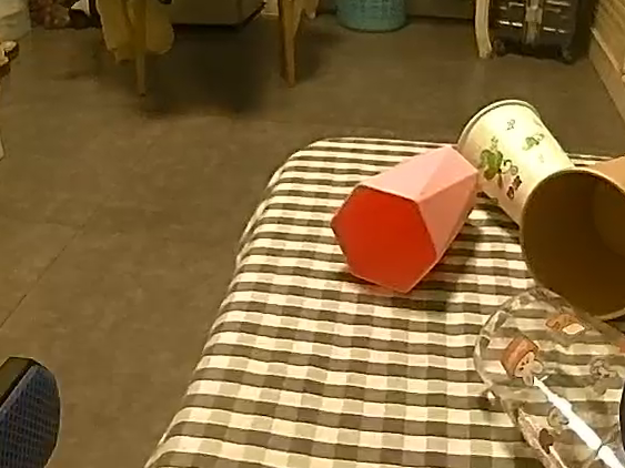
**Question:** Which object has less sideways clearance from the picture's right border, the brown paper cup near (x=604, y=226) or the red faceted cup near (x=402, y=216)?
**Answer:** the brown paper cup

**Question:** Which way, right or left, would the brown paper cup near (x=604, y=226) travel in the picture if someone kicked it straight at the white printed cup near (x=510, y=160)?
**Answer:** left

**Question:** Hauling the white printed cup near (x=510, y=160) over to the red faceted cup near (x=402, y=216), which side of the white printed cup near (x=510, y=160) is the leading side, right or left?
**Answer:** left

